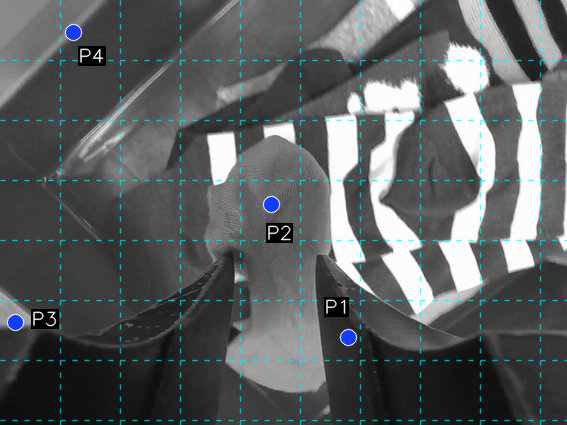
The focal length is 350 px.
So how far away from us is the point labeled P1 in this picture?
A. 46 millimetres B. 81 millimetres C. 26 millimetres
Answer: B
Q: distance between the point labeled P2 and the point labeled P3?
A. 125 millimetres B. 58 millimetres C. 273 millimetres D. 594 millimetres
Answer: A
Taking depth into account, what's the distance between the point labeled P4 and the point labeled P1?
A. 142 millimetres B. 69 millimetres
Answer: A
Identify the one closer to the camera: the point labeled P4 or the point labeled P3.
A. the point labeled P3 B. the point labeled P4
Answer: B
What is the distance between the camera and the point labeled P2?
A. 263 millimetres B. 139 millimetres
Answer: B
